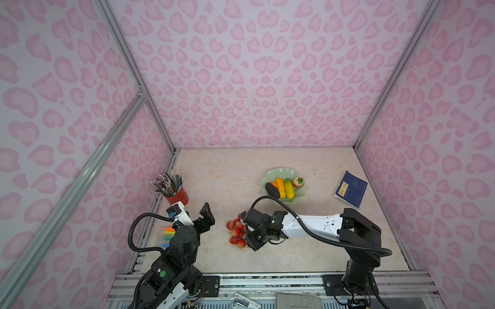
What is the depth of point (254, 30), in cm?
79.5
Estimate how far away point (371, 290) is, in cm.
60.1
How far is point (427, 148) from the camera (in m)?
0.778
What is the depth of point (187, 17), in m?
0.756
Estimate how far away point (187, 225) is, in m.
0.556
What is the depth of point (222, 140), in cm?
123.2
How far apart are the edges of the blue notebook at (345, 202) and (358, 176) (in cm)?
19.7
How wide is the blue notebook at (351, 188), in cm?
13.0
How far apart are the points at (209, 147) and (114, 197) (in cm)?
60.7
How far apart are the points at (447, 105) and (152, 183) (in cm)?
120.1
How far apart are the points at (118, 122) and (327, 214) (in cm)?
101.5
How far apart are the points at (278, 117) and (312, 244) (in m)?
0.681
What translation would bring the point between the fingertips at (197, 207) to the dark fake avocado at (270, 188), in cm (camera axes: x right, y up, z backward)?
29.9, 4.3, -25.4
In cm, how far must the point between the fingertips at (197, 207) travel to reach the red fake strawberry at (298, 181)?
49.9
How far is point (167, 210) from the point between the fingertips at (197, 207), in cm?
14.7
